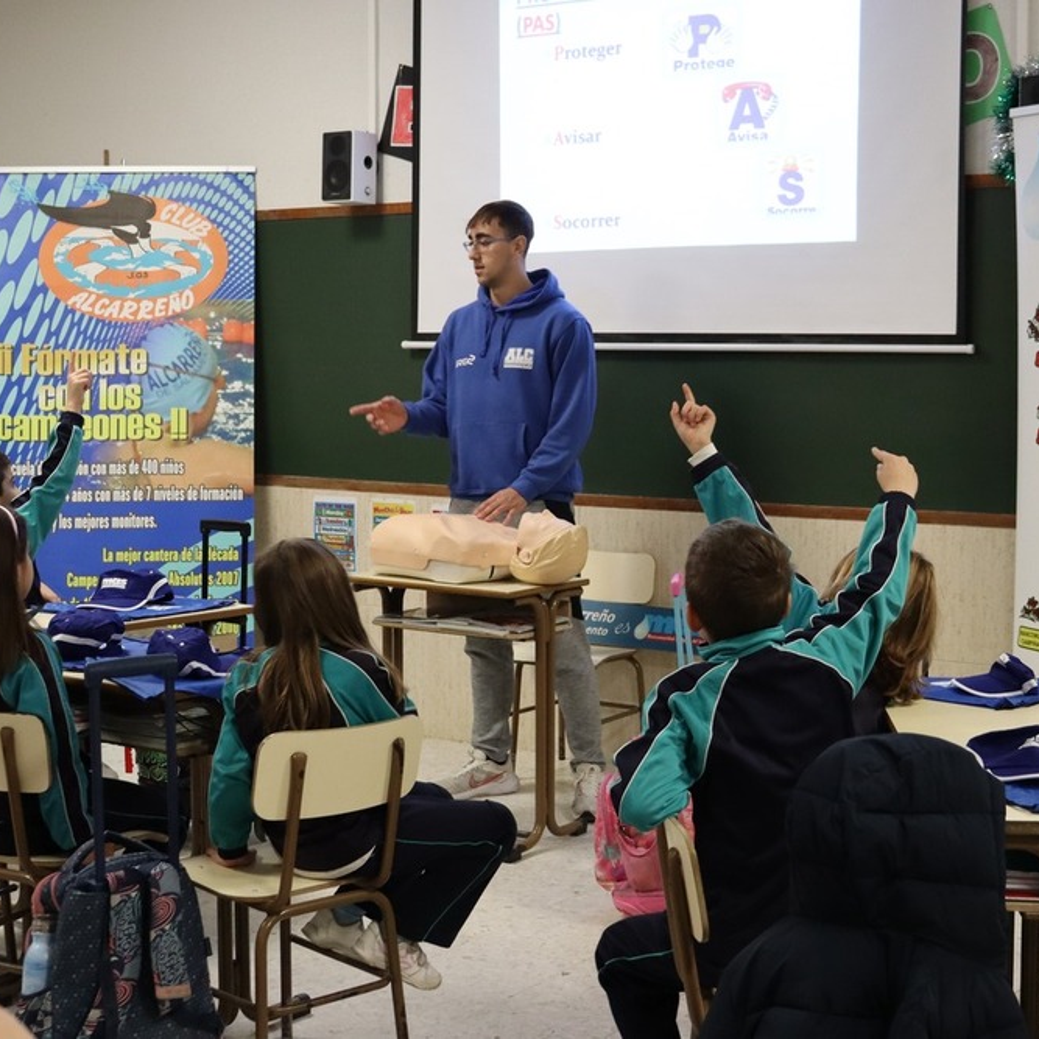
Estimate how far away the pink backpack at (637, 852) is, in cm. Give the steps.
Edges: (614, 772), (615, 909)
Real size ≈ 30.4 cm
Size in pixels = √((615 - 614)² + (909 - 772)²) = 137 px
Focal length ≈ 1580 px
Depth = focal length × real size / size in pixels = 1580 × 30.4 / 137 = 350.6 cm
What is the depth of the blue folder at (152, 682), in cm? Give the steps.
Edges: (64, 663), (223, 688)
Real size ≈ 33.2 cm
Size in pixels = √((223 - 64)² + (688 - 663)²) = 161 px
Depth = focal length × real size / size in pixels = 1580 × 33.2 / 161 = 325.8 cm
